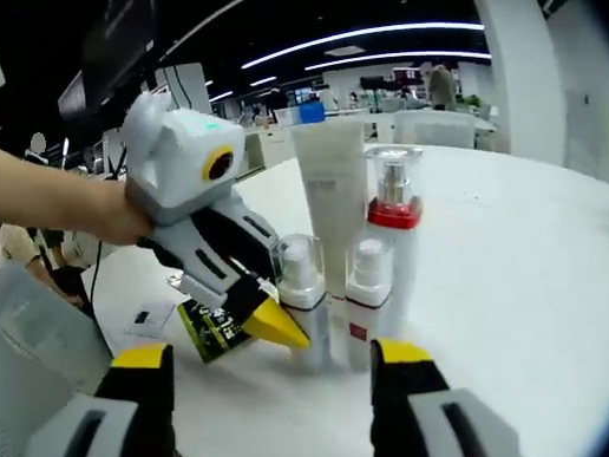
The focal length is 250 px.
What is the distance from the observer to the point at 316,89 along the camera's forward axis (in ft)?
16.581

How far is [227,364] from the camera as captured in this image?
0.670 ft

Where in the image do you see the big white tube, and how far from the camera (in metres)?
[331, 207], 0.191 metres

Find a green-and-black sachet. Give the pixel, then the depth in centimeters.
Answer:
(207, 327), 24.8 centimeters

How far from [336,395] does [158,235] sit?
0.595ft

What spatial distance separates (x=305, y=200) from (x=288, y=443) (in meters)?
0.479

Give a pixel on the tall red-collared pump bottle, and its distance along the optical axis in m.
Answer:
[397, 247], 0.158 m

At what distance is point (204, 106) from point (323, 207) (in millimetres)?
4925

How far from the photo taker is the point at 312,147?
0.587 ft

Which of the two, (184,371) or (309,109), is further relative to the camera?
(309,109)

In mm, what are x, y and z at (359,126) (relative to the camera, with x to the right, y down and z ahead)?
(39, -68, 156)

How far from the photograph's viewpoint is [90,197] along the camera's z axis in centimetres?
13.6

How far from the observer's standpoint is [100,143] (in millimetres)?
1143

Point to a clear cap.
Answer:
(371, 265)

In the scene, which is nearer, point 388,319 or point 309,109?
point 388,319

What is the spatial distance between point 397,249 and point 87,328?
402mm

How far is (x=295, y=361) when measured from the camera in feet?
0.605

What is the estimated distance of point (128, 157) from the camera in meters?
0.121

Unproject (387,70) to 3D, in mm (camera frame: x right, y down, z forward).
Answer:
(1965, -3485, 4473)

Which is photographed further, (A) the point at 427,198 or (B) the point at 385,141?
(B) the point at 385,141

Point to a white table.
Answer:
(558, 343)

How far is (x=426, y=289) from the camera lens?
25.6 centimetres
